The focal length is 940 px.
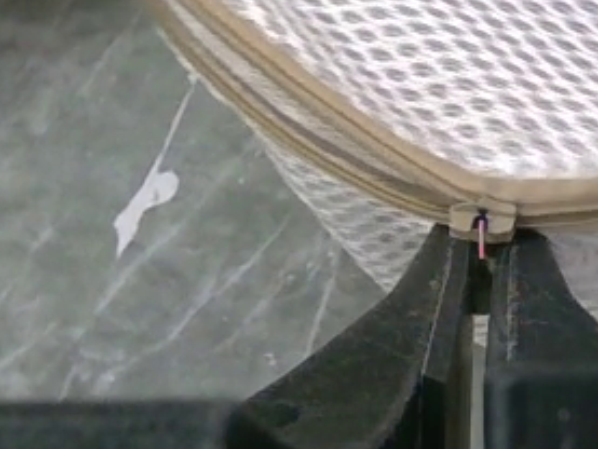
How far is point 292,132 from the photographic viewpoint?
154 mm

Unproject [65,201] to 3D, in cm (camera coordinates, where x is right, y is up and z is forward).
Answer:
(-8.0, 0.9, 36.7)

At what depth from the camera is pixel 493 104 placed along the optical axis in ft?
0.46

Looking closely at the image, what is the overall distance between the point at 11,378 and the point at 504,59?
26.4 cm

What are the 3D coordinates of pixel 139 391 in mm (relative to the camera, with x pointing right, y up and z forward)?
(-50, -54, 340)

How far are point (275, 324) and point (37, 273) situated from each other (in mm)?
95

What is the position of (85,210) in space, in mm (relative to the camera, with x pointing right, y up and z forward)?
(-73, 6, 363)

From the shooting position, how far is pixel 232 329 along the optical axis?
1.082ft

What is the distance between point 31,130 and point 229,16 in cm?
23.6

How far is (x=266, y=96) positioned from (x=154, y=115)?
20.8 cm

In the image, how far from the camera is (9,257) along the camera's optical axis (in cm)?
37.2

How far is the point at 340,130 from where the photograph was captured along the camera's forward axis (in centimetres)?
14.7

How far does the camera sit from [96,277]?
35.6 centimetres

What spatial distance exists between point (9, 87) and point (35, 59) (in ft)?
0.05

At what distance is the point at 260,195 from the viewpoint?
0.34 metres

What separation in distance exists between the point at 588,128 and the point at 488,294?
36 mm

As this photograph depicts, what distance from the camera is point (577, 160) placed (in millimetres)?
133

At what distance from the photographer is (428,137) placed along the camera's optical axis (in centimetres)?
14.1
